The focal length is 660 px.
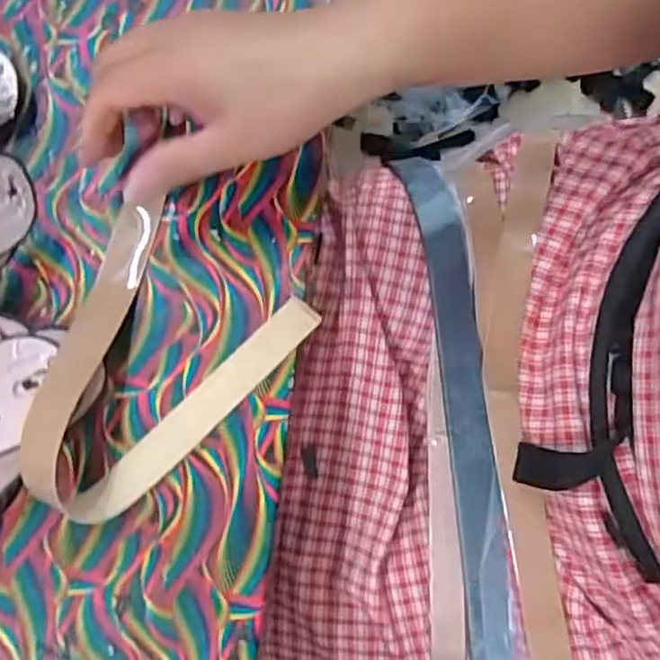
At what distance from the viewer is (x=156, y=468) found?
338mm

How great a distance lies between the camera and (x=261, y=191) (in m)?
0.376

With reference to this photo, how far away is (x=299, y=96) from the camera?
30.8cm

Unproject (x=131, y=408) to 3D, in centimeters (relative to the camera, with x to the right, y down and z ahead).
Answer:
(-10.6, 4.2, 35.0)

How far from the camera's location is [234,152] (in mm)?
322

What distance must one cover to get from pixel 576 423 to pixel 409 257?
0.478ft

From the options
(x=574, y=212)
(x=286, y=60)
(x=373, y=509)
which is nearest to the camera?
(x=286, y=60)

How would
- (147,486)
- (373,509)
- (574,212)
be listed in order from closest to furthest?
(147,486)
(574,212)
(373,509)

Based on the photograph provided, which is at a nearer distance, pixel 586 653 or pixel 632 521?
pixel 632 521

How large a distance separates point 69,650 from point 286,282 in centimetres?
21.6

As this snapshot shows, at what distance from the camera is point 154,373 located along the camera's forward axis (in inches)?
13.94

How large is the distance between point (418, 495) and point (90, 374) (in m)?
0.244

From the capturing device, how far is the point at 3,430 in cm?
31.2

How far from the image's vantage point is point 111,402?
0.350 meters

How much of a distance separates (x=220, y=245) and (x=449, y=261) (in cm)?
15.1

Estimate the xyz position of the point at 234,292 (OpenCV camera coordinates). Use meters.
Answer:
(-0.053, -0.021, 0.362)

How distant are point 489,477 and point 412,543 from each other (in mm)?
76

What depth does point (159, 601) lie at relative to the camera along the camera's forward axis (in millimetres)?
330

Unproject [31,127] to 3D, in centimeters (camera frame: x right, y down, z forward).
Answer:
(-17.4, -11.8, 38.4)

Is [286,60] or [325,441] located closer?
[286,60]

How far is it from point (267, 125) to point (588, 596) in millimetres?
327

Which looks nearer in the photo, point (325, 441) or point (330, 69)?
point (330, 69)

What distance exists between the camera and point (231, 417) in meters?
0.350
